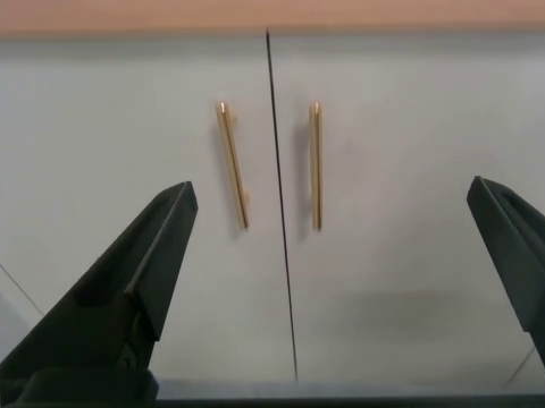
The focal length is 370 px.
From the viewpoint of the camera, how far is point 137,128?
14.42 inches

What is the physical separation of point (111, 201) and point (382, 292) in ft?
1.223

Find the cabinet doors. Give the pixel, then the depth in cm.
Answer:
[92,170], 40.5 cm

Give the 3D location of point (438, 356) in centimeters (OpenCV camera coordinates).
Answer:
(30.2, 27.8, 64.0)

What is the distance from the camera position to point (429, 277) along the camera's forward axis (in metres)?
0.488

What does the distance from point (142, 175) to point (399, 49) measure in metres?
0.280

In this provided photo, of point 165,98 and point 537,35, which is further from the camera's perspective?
point 165,98

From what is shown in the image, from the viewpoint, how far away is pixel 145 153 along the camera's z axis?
0.385 meters

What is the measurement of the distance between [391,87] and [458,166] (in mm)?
118

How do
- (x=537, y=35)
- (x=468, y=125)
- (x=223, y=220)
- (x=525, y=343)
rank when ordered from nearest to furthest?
1. (x=537, y=35)
2. (x=468, y=125)
3. (x=223, y=220)
4. (x=525, y=343)

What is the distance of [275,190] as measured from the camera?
406mm

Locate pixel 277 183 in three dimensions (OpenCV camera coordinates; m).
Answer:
(0.007, -0.023, 0.398)

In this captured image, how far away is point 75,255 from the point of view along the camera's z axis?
505mm

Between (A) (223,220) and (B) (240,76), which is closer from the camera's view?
(B) (240,76)

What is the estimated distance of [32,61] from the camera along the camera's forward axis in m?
0.328

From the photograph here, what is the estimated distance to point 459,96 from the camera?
31.3cm

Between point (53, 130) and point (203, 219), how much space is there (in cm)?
17.1

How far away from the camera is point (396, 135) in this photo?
347 millimetres
